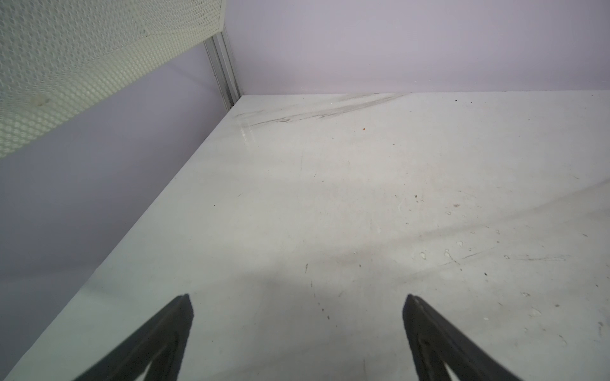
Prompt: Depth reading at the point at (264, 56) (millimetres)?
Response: It's 412mm away.

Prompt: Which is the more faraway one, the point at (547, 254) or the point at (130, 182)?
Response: The point at (130, 182) is farther.

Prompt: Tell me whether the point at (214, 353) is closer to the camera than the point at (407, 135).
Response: Yes

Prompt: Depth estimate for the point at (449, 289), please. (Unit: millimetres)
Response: It's about 158mm away.

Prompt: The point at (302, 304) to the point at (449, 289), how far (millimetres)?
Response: Approximately 109mm.

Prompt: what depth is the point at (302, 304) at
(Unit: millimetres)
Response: Estimated at 165mm.

